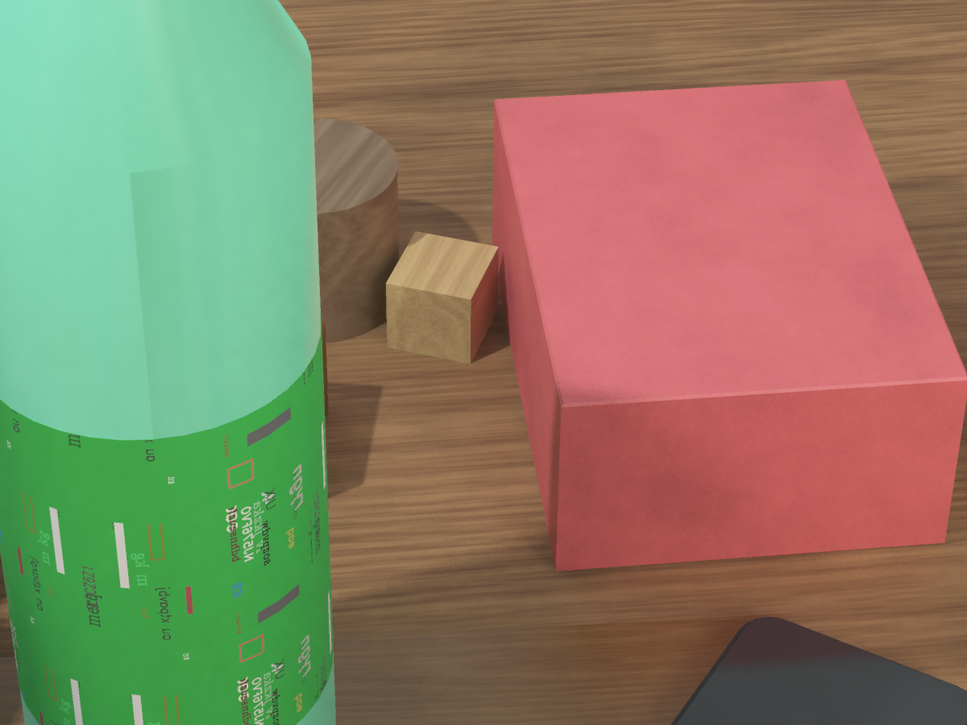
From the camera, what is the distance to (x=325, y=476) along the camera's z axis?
0.704 m

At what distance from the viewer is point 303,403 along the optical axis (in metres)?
0.670

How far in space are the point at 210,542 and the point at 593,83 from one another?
0.439 metres

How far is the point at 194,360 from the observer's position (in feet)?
2.078

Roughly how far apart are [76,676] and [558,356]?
192mm

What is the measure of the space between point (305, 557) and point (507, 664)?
0.409ft

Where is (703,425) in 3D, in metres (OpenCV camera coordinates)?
(0.067, 0.019, 0.808)

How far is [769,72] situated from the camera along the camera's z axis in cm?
107.1

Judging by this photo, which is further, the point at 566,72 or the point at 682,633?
the point at 566,72

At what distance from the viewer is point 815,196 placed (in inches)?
34.78

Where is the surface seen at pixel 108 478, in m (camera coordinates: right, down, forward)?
(-0.091, 0.028, 0.652)

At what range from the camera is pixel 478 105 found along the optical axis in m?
1.050

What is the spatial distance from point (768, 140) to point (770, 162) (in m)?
0.013

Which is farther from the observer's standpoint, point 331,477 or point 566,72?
point 566,72

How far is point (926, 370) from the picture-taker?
2.661ft

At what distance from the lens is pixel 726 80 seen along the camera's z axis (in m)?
1.066

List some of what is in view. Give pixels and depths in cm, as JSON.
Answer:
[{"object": "box", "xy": [720, 327], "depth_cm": 82.7}]

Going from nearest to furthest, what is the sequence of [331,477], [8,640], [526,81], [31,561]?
[31,561]
[8,640]
[331,477]
[526,81]
